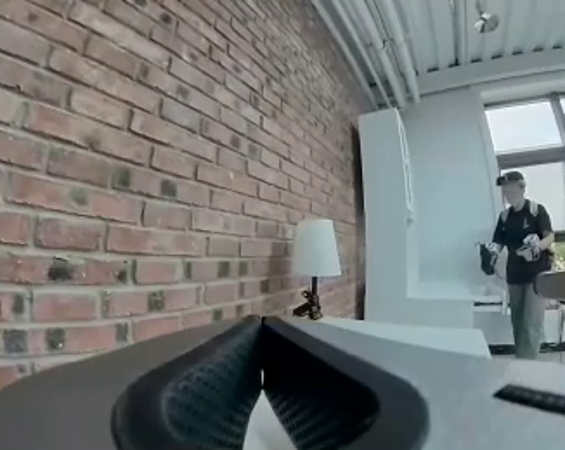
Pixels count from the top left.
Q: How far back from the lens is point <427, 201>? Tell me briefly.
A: 239 cm or so.
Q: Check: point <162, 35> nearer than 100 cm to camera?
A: yes
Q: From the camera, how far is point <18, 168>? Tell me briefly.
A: 27 cm.
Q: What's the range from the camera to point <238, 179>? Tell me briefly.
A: It's roughly 70 cm from the lens.
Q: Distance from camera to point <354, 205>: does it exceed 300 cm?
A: no
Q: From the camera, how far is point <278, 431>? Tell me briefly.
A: Roughly 36 cm.
